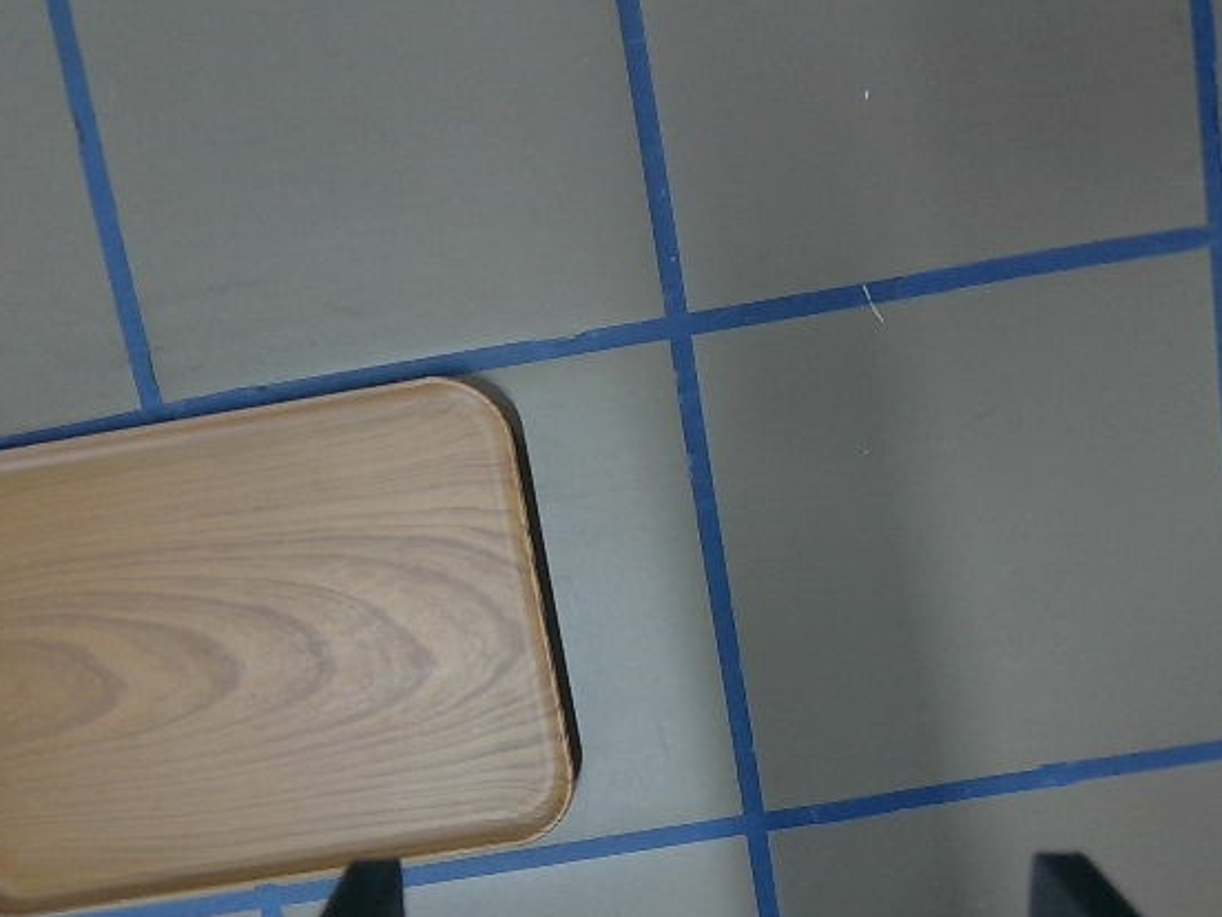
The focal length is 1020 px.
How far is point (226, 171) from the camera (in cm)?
45.0
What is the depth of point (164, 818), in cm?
49.5
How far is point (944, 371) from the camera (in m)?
0.46
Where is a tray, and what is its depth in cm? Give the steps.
Pixel: (233, 647)
Endpoints: (189, 419), (263, 878)
Span in the image = √((263 - 189)² + (878 - 419)²) = 465 px
True span ≈ 22.4 cm
Distance from the camera = focal length · true span / span in the image = 1020 · 22.4 / 465 = 49.1 cm
